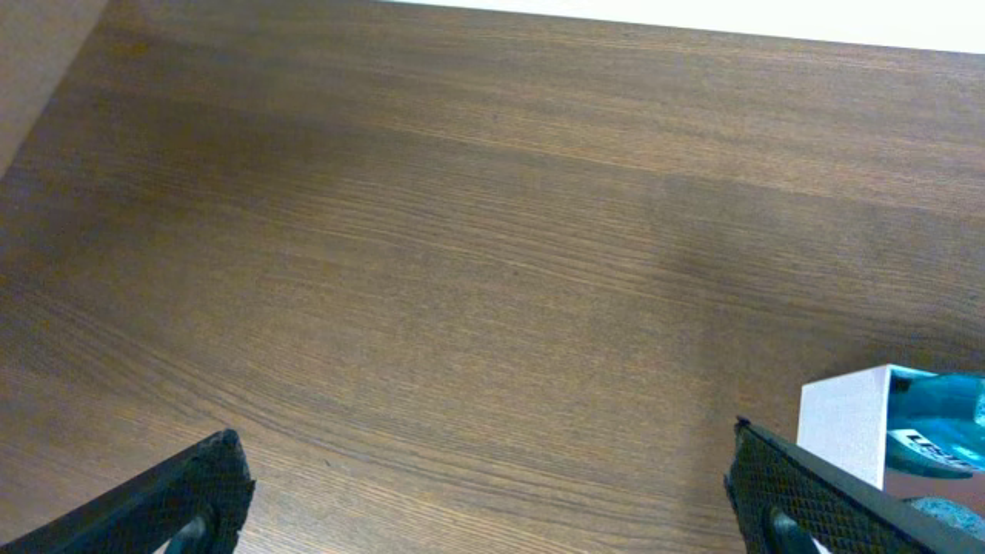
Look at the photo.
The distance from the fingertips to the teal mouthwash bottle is 9.2 inches.
